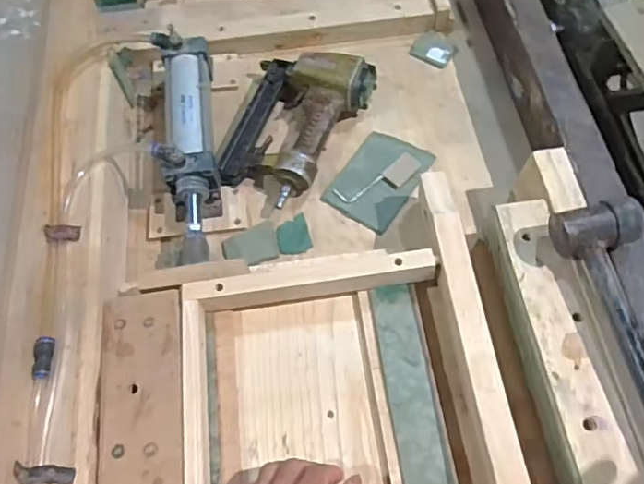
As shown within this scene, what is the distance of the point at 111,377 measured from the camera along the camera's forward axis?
0.53 m

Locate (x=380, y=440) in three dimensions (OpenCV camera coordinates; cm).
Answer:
(5.9, 19.9, 56.0)

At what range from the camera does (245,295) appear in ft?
1.92

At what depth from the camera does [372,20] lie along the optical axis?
0.80 metres

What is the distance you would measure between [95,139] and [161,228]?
0.434 feet

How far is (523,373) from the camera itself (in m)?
0.60

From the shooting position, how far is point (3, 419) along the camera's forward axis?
1.553ft

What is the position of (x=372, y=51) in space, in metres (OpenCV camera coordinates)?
(0.073, -0.278, 0.804)

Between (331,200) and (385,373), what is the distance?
0.759 ft

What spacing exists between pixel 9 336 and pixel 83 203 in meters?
0.17

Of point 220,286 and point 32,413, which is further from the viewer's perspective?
point 220,286

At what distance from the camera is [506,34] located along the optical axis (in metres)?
0.75

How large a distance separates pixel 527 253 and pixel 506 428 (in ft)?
0.59

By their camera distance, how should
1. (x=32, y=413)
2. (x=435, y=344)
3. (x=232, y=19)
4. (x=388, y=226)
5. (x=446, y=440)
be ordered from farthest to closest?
(x=232, y=19) → (x=388, y=226) → (x=435, y=344) → (x=446, y=440) → (x=32, y=413)

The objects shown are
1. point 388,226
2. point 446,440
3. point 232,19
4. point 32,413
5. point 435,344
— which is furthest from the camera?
point 232,19

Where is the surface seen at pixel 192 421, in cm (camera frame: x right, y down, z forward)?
(-12.4, 17.2, 52.8)

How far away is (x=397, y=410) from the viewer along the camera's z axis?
1.850 feet

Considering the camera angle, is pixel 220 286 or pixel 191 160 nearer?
pixel 220 286

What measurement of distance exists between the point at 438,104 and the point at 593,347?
382 mm

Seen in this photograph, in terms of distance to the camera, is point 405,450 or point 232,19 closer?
point 405,450

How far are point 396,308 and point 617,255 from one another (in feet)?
0.76

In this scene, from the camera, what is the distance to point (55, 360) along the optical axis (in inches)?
20.72

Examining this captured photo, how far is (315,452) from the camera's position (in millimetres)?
560
